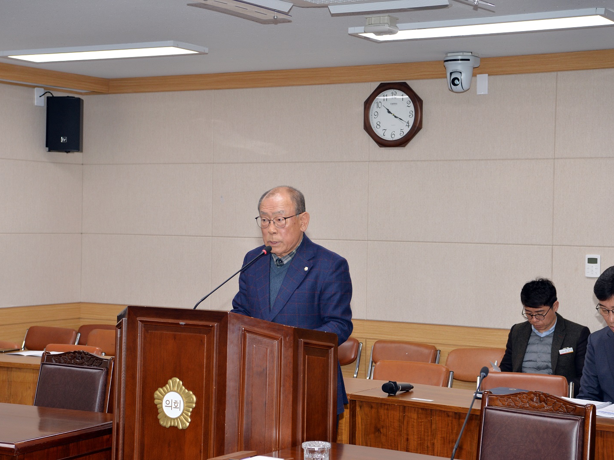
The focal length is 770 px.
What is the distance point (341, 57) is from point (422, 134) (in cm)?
90

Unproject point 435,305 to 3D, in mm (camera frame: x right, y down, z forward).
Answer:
(1033, 605, 6165)

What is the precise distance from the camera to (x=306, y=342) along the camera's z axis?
2.46 m

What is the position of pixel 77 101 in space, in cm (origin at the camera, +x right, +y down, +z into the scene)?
(-216, -121, 717)

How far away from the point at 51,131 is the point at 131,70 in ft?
3.45

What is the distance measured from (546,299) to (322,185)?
2.33m

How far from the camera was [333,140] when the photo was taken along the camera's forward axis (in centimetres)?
652

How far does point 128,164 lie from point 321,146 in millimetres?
2023

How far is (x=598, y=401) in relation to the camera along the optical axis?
3.93 metres

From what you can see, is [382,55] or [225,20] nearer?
[225,20]

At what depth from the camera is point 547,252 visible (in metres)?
5.80

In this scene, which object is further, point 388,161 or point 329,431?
point 388,161

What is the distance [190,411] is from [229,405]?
5.1 inches

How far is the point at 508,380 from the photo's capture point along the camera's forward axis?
13.6ft

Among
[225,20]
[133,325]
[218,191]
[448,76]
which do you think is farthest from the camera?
[218,191]

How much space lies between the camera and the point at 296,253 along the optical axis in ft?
10.7

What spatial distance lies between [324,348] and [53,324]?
17.5ft

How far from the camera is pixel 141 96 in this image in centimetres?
727

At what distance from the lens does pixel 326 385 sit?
2613 millimetres

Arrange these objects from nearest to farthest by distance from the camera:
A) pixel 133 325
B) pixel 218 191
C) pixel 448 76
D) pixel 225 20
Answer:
1. pixel 133 325
2. pixel 225 20
3. pixel 448 76
4. pixel 218 191

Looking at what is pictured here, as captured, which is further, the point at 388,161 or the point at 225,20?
the point at 388,161

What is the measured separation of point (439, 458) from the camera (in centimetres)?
270

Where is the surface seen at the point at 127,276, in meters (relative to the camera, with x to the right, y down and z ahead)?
(-1.73, 0.45, 7.37)
